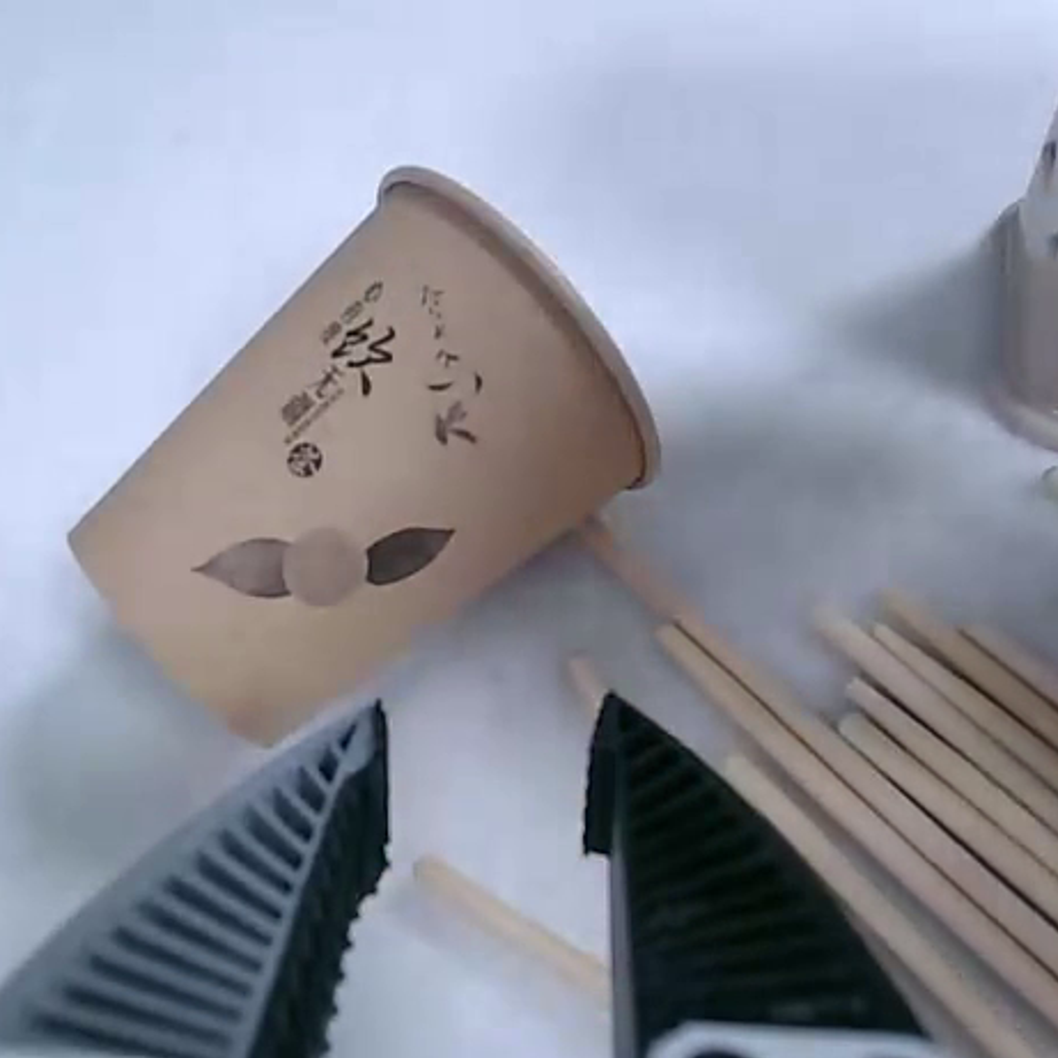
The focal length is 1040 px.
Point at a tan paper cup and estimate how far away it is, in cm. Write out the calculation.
Pixel: (434, 411)
Edges: (183, 682), (564, 278)
Apparent span = sqrt((564 - 183)^2 + (682 - 278)^2) = 555 px
Physical span ≈ 7.7 cm
Distance = focal length * physical span / apparent span = 1040 * 7.7 / 555 = 14.4 cm
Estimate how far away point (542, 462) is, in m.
0.15
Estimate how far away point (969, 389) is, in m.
0.19
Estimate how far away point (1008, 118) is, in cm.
22.1
